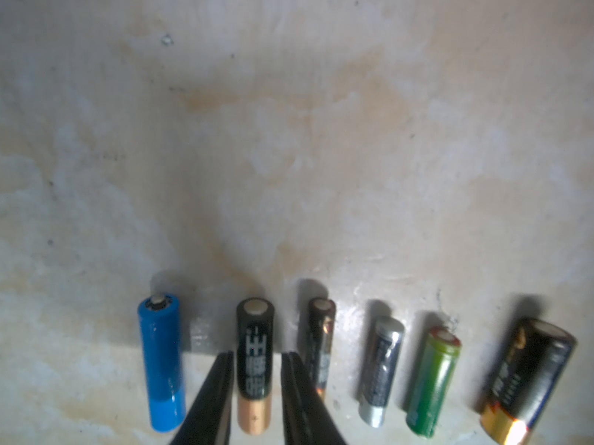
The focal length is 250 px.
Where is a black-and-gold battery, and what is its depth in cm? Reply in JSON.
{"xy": [256, 309], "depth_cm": 8.7}
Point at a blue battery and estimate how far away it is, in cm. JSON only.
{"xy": [159, 319], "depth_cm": 8.4}
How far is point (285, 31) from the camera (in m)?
0.07
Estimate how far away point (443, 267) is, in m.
0.09
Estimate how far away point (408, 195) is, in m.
0.09
